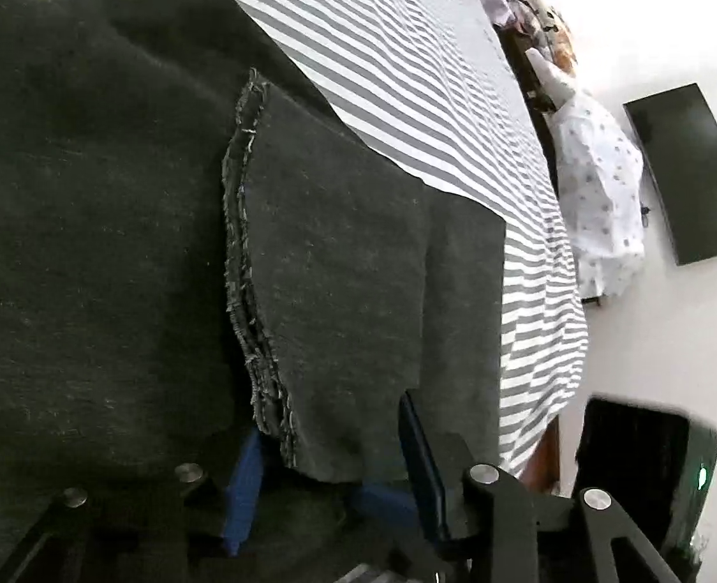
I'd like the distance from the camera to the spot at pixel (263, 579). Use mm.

I'd say 117 millimeters.

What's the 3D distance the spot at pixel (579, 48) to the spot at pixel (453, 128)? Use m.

Approximately 2.455 meters.

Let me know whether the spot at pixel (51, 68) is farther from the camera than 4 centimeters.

yes

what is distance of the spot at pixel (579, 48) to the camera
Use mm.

1852 millimeters or so.

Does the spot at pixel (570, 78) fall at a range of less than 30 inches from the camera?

no

